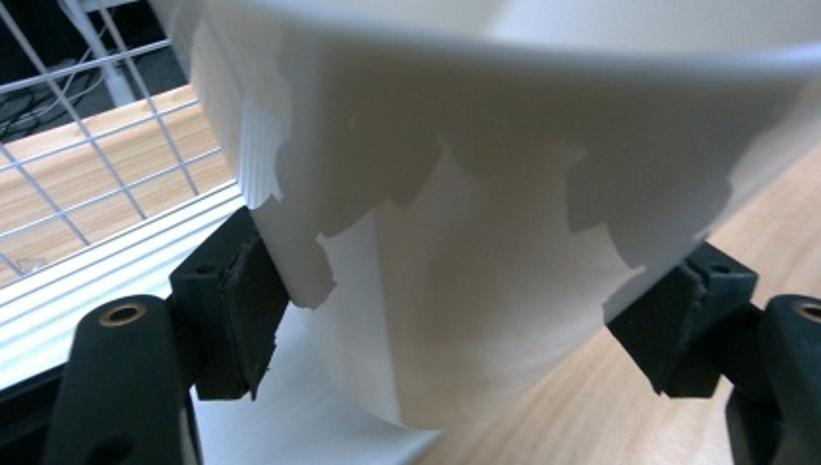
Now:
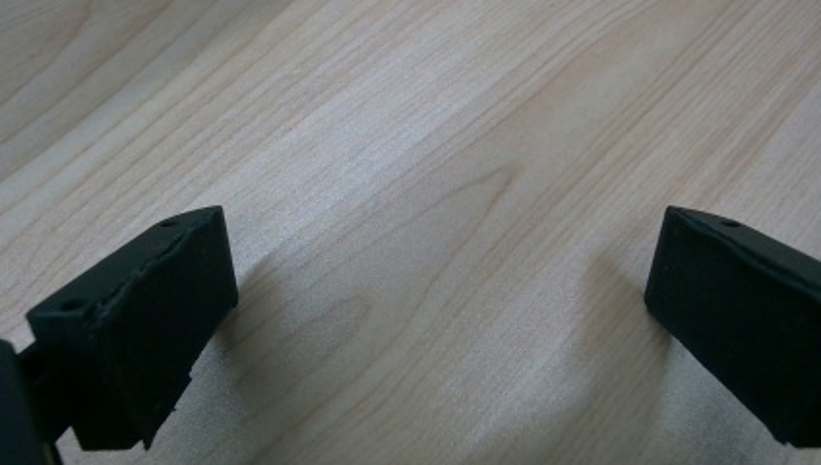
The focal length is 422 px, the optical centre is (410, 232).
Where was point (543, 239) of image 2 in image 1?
out of view
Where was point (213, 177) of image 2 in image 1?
out of view
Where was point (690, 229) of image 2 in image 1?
on the gripper
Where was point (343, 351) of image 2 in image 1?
out of view
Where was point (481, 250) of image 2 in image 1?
out of view
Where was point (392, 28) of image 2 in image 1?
out of view
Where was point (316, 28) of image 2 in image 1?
out of view
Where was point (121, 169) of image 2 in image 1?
out of view
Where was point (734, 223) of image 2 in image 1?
on the gripper
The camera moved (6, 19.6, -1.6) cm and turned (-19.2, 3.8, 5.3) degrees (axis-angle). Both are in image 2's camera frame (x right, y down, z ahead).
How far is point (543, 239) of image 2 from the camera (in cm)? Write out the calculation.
Match in image 1: out of view, so can't triangulate
Estimated depth ≈ 10.3 cm
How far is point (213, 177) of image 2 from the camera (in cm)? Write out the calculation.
Match in image 1: out of view, so can't triangulate
Estimated depth ≈ 10.9 cm
